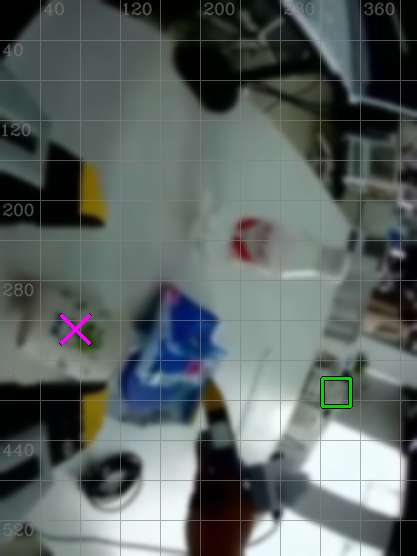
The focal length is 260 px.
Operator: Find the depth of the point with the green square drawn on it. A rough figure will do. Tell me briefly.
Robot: 285 cm from the camera.
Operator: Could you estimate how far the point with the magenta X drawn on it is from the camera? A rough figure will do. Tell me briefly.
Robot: 16 cm from the camera.
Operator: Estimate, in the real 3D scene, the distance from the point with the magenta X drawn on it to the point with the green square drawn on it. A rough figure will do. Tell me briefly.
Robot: Roughly 355 cm in a straight line.
